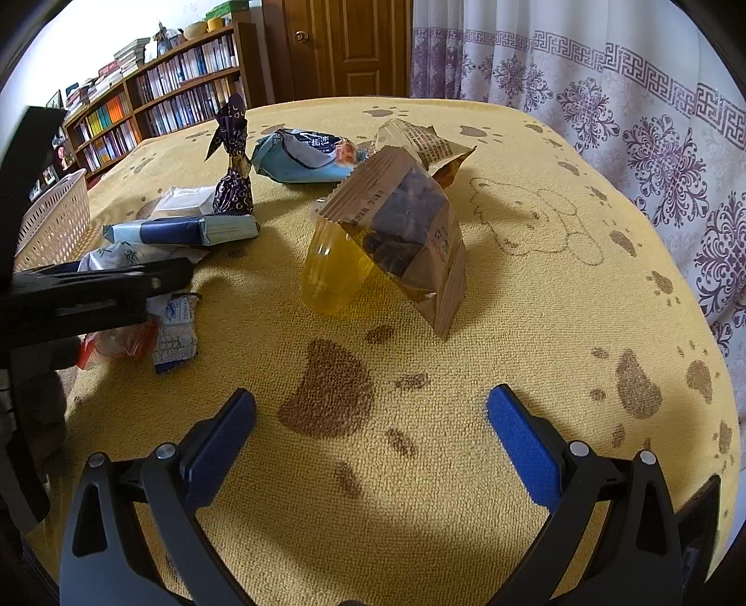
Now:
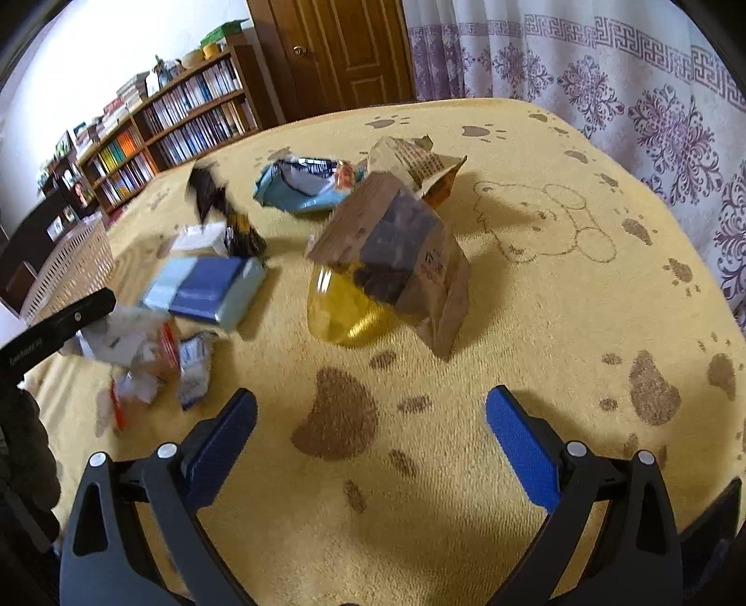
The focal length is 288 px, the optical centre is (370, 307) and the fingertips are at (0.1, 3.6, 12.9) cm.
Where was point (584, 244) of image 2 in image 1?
[574, 246]
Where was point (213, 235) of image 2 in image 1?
[201, 198]
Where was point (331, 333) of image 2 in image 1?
[326, 303]
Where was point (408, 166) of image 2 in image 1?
[417, 148]
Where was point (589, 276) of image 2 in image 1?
[579, 275]
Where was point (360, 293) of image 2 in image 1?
[366, 261]
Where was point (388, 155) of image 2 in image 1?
[398, 135]
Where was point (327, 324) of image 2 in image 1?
[323, 293]
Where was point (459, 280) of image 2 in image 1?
[458, 264]
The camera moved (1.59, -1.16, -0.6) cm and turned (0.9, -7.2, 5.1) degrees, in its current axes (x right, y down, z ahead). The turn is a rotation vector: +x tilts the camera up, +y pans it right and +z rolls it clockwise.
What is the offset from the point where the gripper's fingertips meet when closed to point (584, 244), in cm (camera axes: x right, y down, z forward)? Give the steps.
In image 1: (574, 246)
Lens distortion: significant, but it mostly cancels in the depth
Corrected for the turn = (574, 246) rotated by (-0.9, 7.2, -5.1) degrees = (626, 223)
Disparity in x = 626 - 584 = 42 px
Pixels from centre = 626 - 370 = 256 px
Depth = (focal length * move right - pixels from centre * move ahead) / disparity = (288 * 1.59 - 256 * (-0.6)) / 42 = (457.92 - (-153.6)) / 42 = 611.52 / 42 = 14.6 cm
Right of the camera ~ 14.0 cm
Down from the camera ~ -4.1 cm
Offset = (right, down, depth) - fingertips = (14.0, -4.1, 14.6) - (0.1, 3.6, 12.9) = (13.9, -7.7, 1.7) cm
Would the fingertips close on that exact spot? no
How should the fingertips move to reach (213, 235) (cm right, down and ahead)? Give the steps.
In image 1: (201, 198)
Lens distortion: too large to triangulate
Estimated depth ~ 21.2 cm
Right of the camera ~ -13.3 cm
Down from the camera ~ -6.0 cm
Offset = (right, down, depth) - fingertips = (-13.3, -6.0, 21.2) - (0.1, 3.6, 12.9) = (-13.4, -9.6, 8.3) cm
Would the fingertips close on that exact spot? no
